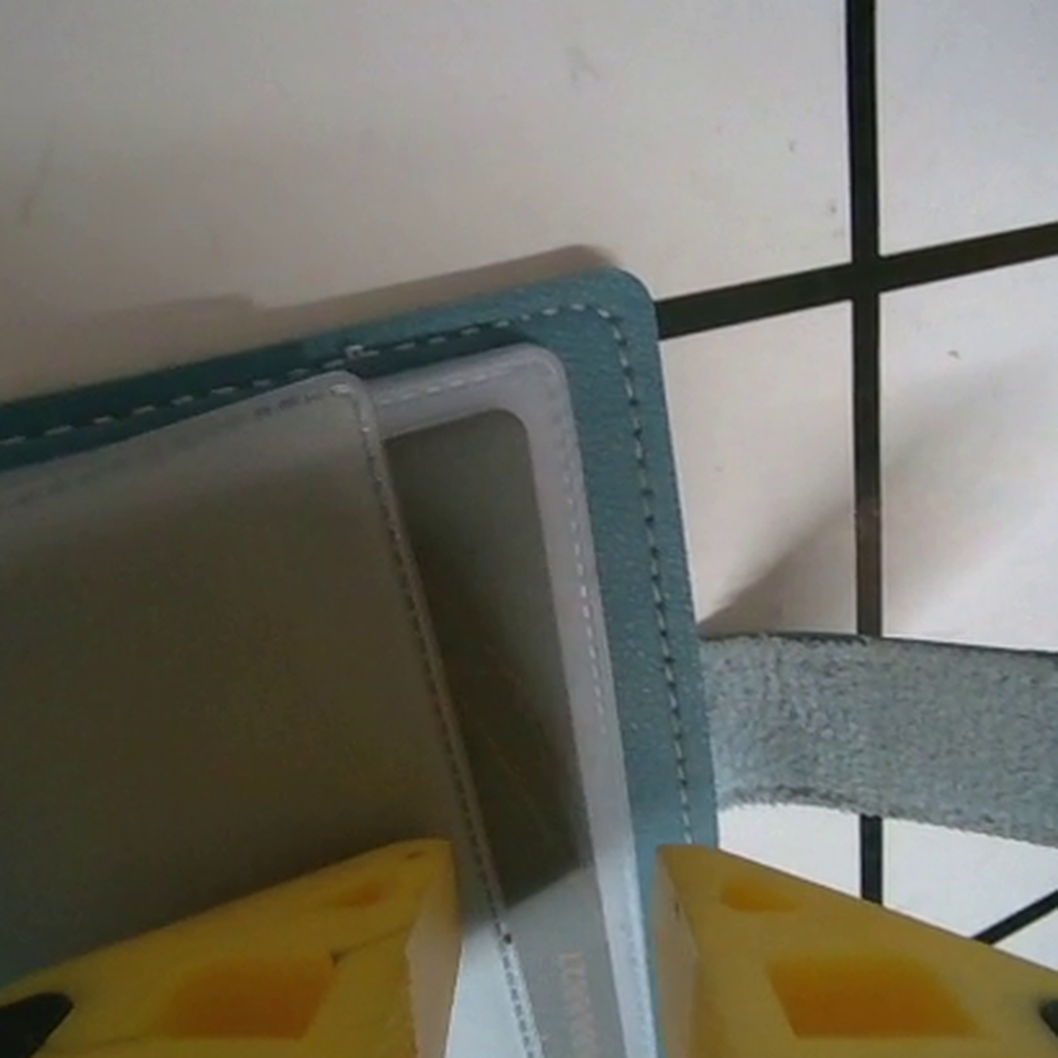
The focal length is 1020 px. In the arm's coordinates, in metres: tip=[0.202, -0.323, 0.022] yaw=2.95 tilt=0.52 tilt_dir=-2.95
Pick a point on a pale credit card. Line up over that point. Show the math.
Pale credit card: pixel (581, 1033)
Spot straight below the gripper: (521, 855)
Gap right in the picture ~ 0.007 m
Gap up in the picture ~ -0.023 m
Picture right, in the arm's axes = (cos(yaw), sin(yaw)) = (cos(2.95), sin(2.95)) = (-0.982, 0.190)
Picture up, in the arm's axes = (-sin(yaw), cos(yaw)) = (-0.190, -0.982)
Move = gap right * picture right + gap up * picture up = 0.007 * (-0.982, 0.190) + (-0.023) * (-0.190, -0.982) = (-0.003, 0.024) m
Goal = tip + move = (0.202, -0.323) + (-0.003, 0.024) = (0.199, -0.299) m
Length of the move = sqrt((-0.003)**2 + 0.024**2) = 0.024 m
Lined up before the move (within 0.02 m)? 0.024 >= 0.02, so no
